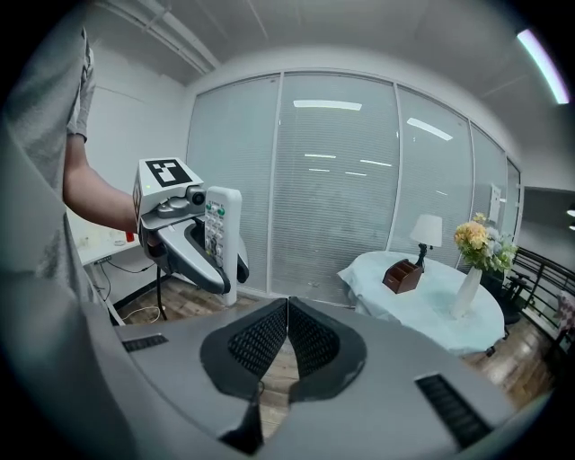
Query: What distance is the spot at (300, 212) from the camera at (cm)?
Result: 117.0cm
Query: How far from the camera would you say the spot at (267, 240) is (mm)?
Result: 1272mm
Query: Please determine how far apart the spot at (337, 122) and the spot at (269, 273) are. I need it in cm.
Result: 154.6cm
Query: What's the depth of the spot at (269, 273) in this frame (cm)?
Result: 134.5cm
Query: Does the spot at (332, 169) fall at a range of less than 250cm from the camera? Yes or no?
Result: yes
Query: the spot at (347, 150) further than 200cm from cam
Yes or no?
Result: no
